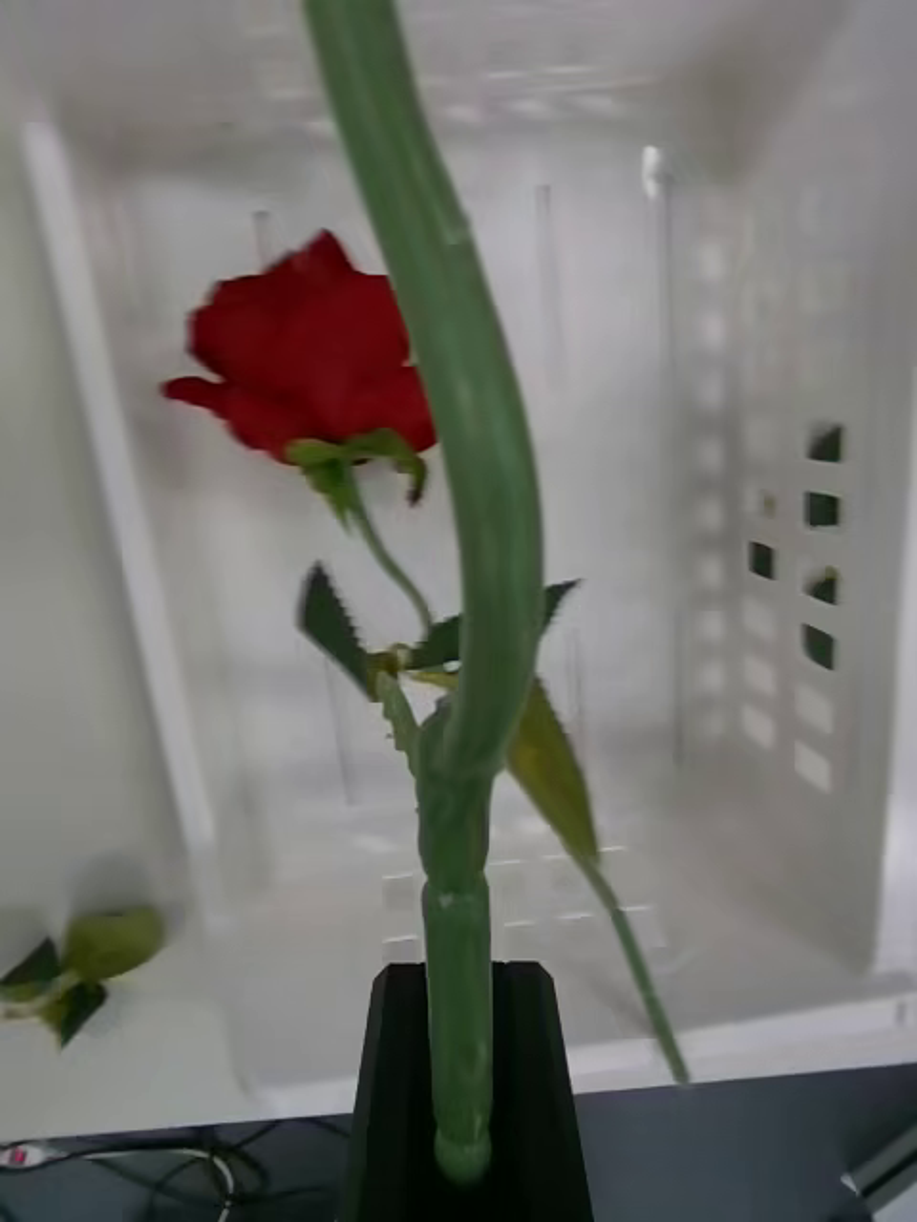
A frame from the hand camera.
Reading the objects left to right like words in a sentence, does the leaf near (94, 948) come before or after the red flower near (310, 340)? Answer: before
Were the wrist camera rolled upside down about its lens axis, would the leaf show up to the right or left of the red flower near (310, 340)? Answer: right
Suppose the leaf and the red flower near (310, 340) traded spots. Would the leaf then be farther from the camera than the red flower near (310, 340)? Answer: no
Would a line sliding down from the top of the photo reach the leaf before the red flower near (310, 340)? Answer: no
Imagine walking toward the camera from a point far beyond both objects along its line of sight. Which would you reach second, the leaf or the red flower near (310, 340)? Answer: the red flower
